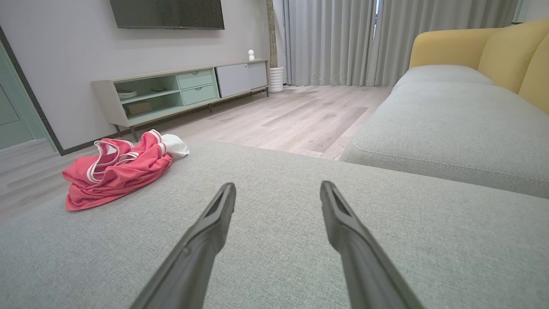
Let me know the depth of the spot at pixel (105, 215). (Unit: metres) 0.3 meters
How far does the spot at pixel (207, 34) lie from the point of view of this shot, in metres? 2.5 meters
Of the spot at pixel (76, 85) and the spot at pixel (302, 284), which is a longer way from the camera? the spot at pixel (76, 85)
